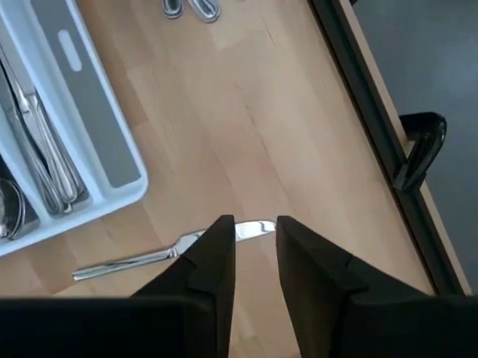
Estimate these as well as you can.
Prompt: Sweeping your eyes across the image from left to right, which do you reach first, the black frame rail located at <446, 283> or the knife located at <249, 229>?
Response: the knife

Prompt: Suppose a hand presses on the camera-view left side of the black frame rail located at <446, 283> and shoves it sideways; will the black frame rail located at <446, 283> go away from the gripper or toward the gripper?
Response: away from the gripper

